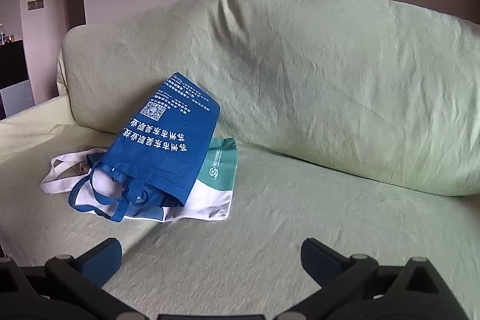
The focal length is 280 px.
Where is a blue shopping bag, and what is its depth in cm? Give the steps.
Pixel: (157, 156)
Endpoints: (120, 133), (190, 193)
Span in the image = √((190 - 120)² + (193 - 133)²) = 92 px
Real span ≈ 20.0 cm
Distance from the camera = focal length × real span / span in the image = 280 × 20.0 / 92 = 60.9 cm
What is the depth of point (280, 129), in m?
0.733
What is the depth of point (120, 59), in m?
0.898
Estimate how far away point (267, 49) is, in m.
0.647
